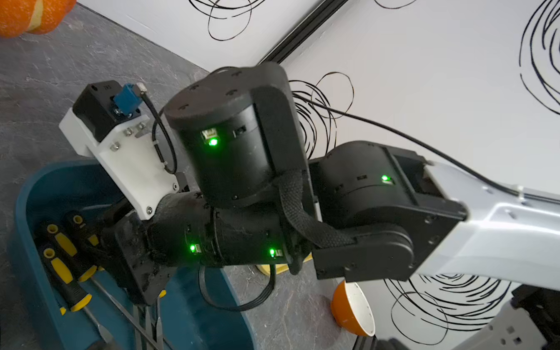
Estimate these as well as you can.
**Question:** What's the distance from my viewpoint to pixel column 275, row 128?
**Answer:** About 147 millimeters.

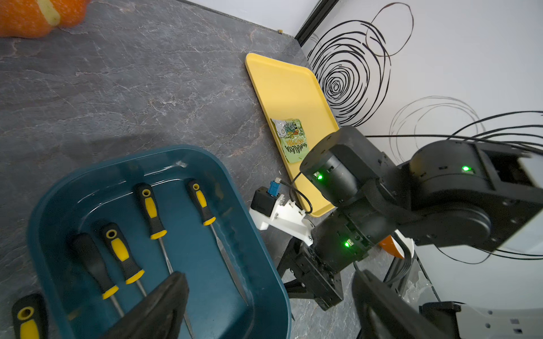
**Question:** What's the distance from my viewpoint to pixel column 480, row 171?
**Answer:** About 148 millimeters.

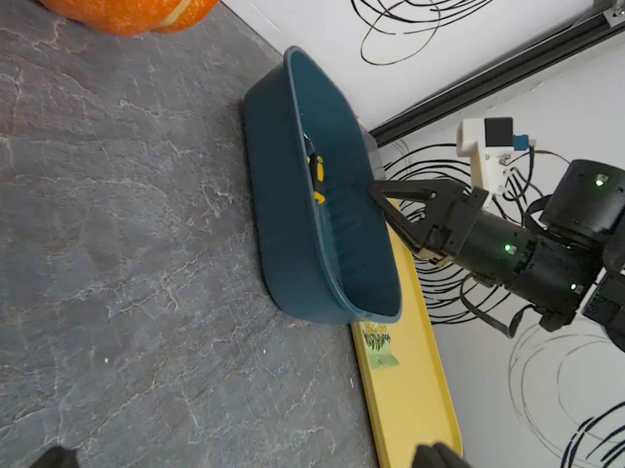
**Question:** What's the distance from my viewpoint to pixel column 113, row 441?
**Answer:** About 182 millimeters.

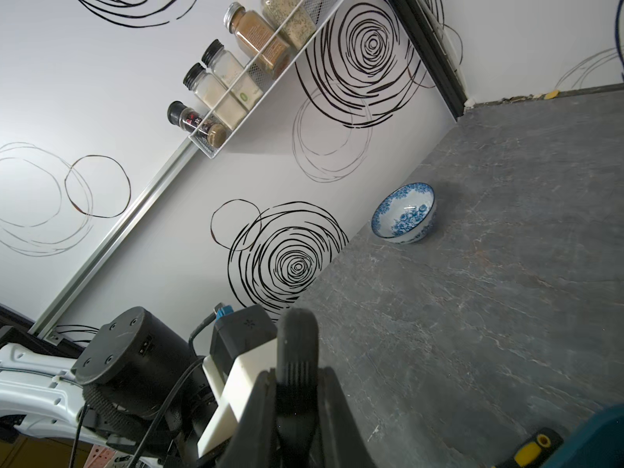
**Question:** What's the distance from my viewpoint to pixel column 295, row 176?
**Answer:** About 614 millimeters.

